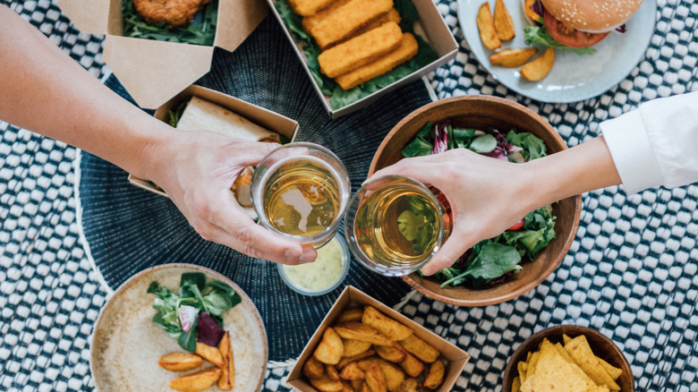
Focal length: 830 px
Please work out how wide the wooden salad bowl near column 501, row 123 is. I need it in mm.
around 206mm

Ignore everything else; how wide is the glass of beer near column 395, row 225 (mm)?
around 91mm

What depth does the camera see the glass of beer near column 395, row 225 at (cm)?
around 76.5cm

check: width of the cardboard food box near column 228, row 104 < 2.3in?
no

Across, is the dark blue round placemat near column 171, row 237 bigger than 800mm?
no

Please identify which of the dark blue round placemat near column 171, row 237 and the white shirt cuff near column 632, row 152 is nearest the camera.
the white shirt cuff

